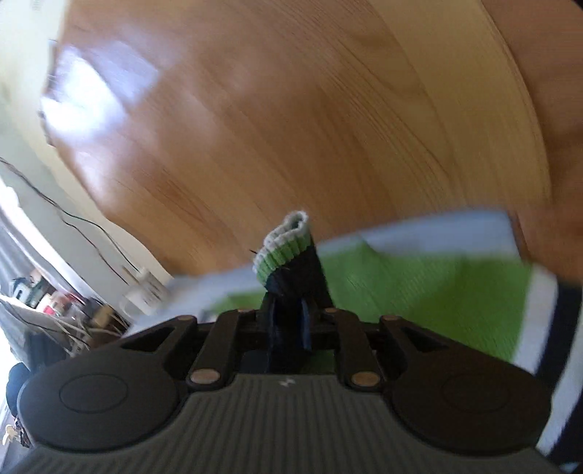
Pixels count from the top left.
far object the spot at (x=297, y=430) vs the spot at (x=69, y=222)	spot at (x=69, y=222)
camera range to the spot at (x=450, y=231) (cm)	28
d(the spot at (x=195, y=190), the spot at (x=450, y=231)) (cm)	38
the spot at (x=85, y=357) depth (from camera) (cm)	5
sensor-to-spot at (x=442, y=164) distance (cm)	25
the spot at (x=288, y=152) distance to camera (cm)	32
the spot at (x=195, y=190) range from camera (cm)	42
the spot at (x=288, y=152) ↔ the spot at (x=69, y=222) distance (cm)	75
